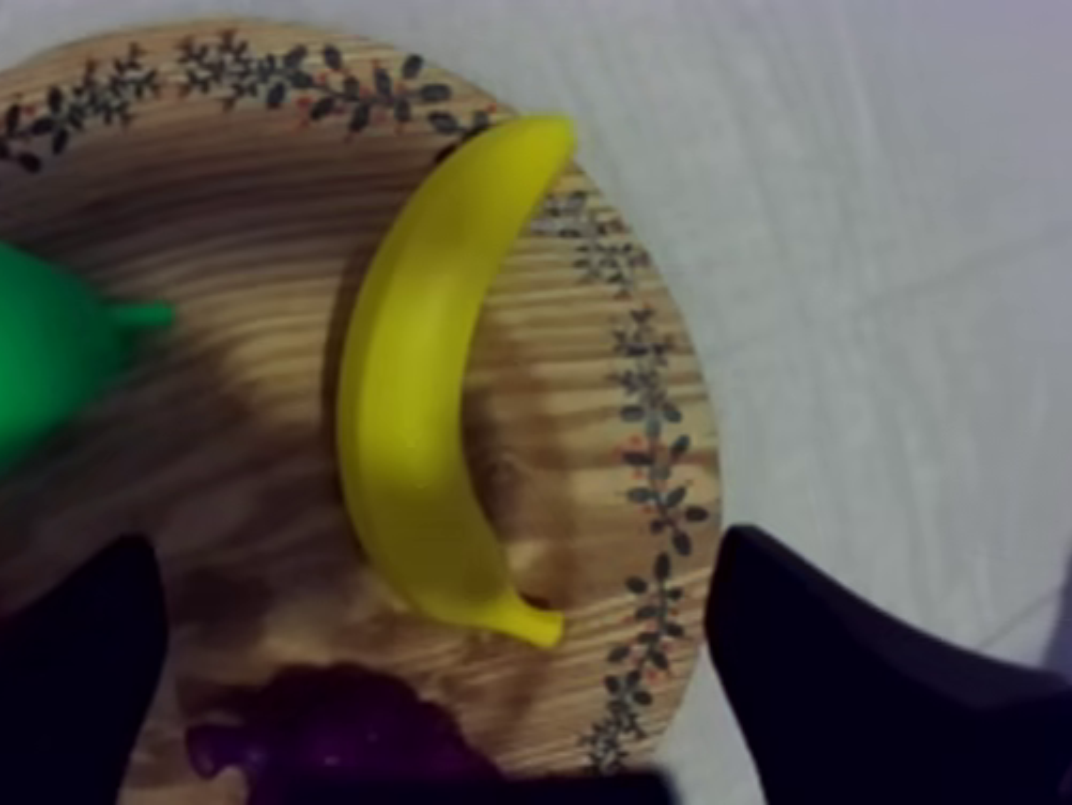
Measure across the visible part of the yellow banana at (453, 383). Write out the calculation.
Real size ≈ 14.0 cm
Edges: (447, 621), (459, 148)
Apparent size = √((459 − 447)² + (621 − 148)²) = 473 px
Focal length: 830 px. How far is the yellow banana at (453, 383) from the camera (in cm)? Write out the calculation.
Distance from the camera = focal length × real size / apparent size = 830 × 14.0 / 473 = 24.6 cm
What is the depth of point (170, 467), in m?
0.252
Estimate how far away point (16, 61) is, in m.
0.234
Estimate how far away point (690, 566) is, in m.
0.270
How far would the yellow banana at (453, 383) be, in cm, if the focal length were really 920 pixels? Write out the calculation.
Distance from the camera = focal length × real size / apparent size = 920 × 14.0 / 473 = 27.2 cm
